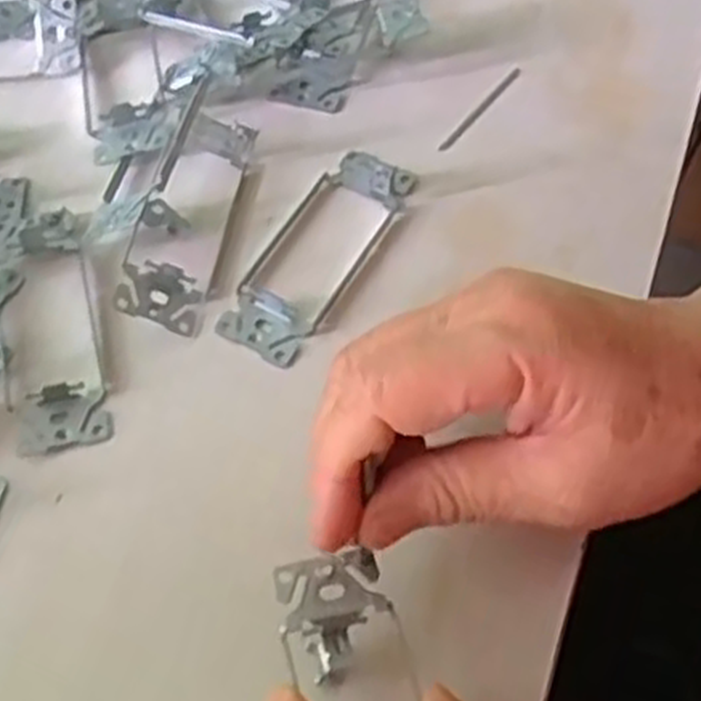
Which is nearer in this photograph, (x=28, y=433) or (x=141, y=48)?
(x=28, y=433)

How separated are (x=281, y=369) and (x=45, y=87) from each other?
186mm

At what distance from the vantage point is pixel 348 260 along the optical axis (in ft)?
1.331

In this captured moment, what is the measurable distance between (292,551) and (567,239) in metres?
0.168

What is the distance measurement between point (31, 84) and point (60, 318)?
13.2 cm

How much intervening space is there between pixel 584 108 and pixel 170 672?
0.286 metres

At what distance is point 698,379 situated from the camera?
288mm

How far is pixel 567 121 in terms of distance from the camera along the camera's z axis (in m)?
0.434

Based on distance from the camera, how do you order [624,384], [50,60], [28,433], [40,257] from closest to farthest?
[624,384], [28,433], [40,257], [50,60]

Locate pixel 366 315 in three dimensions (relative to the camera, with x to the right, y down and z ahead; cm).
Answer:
(0.6, -1.4, 39.5)

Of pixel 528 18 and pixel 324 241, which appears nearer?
pixel 324 241

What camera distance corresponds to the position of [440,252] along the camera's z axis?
1.336 feet

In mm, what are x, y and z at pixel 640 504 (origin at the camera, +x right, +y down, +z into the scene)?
(81, 43, 288)

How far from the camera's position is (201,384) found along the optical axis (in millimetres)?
374

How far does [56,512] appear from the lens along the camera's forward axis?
13.80 inches

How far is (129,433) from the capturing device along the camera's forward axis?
0.365m

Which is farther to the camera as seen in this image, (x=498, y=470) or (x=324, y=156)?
(x=324, y=156)

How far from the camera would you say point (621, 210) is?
41.0cm

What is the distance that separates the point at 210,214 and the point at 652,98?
0.202 m

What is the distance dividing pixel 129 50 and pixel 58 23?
0.111 ft

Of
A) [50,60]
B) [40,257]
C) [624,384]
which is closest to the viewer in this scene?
[624,384]

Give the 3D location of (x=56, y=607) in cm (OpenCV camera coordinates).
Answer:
(-9.7, 8.4, 33.6)

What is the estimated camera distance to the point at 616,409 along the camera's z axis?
0.278 meters
